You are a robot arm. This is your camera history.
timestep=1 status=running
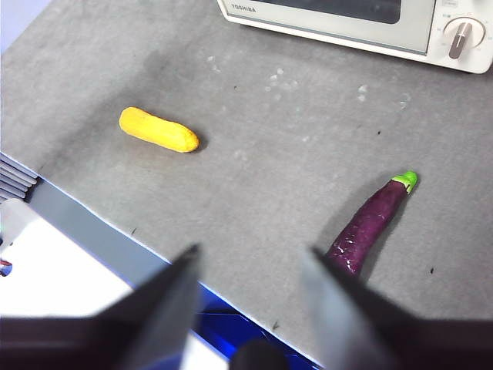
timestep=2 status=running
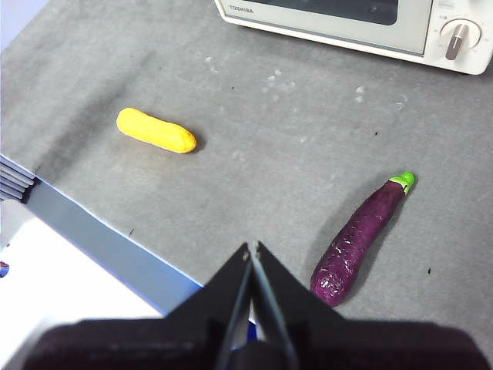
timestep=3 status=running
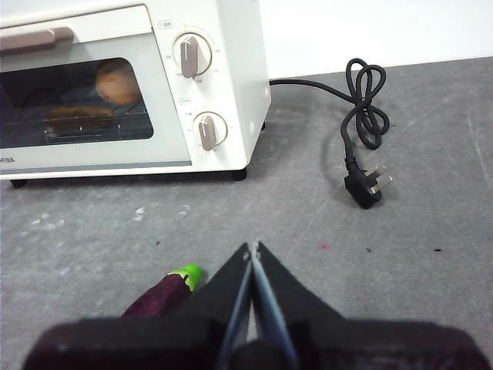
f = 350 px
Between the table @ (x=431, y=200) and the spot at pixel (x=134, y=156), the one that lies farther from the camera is the spot at pixel (x=134, y=156).
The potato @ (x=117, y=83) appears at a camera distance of 35.6 centimeters.
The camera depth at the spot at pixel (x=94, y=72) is 35.2 centimeters.
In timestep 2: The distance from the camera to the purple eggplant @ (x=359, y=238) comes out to 33.6 centimeters.
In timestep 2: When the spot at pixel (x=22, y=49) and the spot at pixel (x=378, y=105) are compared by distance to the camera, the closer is the spot at pixel (x=378, y=105).
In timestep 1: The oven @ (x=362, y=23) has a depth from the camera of 40.8 centimeters.
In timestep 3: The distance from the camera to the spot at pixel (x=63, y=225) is 38.7 centimeters.
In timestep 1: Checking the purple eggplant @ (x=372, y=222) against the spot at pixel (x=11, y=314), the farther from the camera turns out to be the spot at pixel (x=11, y=314).
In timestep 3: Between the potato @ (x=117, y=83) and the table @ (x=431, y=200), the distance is 33.1 centimeters.
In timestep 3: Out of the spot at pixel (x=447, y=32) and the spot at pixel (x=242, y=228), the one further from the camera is the spot at pixel (x=447, y=32).
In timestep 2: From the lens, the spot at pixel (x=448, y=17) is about 33.9 centimeters away.
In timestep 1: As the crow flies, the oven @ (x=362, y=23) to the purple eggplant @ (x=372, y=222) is 23.5 centimeters.
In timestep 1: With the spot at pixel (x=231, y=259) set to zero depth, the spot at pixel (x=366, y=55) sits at 6.5 centimeters.
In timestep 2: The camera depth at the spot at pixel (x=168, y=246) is 42.9 centimeters.
